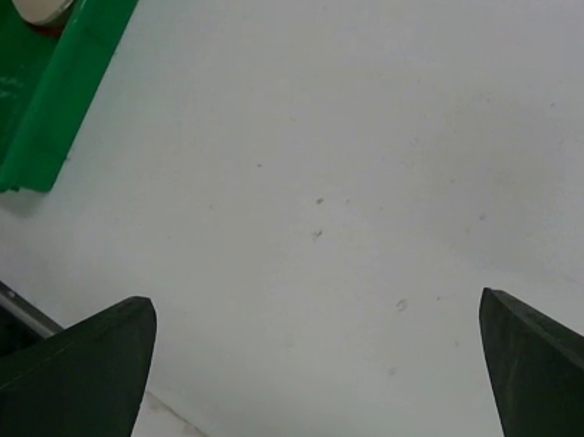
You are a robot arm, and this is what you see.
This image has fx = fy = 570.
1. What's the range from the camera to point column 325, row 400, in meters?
Maybe 0.404m.
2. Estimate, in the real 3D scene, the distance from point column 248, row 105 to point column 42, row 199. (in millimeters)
roughly 263mm
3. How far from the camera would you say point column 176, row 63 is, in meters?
That's 0.570m.
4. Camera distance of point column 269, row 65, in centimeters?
Close to 50.9cm.
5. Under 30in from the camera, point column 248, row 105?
yes
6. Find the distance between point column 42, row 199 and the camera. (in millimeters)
Approximately 621mm.
